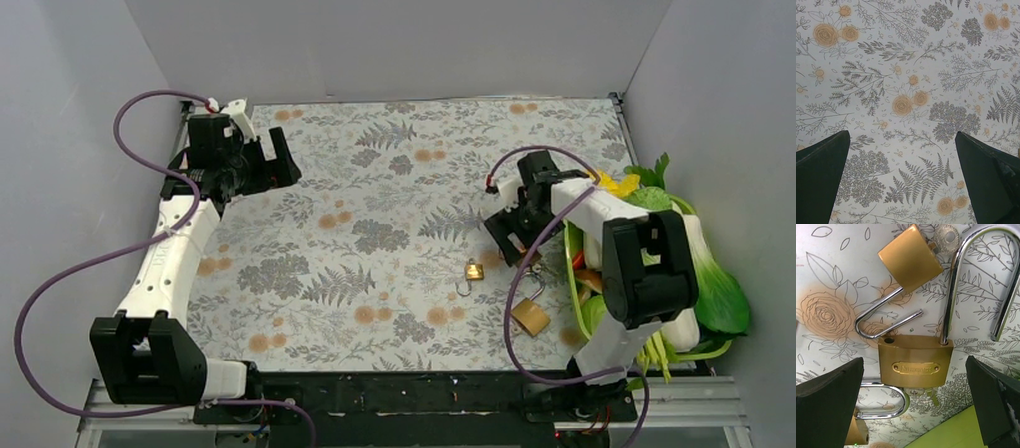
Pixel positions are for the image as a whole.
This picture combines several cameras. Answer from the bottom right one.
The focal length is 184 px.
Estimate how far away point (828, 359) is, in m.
0.162
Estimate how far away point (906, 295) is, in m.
0.126
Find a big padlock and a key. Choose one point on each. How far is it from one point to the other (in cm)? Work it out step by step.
Big padlock: pixel (915, 366), depth ≈ 14.3 cm
Key: pixel (946, 234), depth ≈ 10.4 cm
Difference in the image plane ≈ 8.3 cm
Depth difference = 14.3 - 10.4 = 3.9 cm
Distance = sqrt(difference in the image plane^2 + depth difference^2) = sqrt(8.3^2 + 3.9^2) = 9.2 cm
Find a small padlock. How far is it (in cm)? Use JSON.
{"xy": [909, 263], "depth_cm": 10.3}
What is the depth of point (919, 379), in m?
0.151
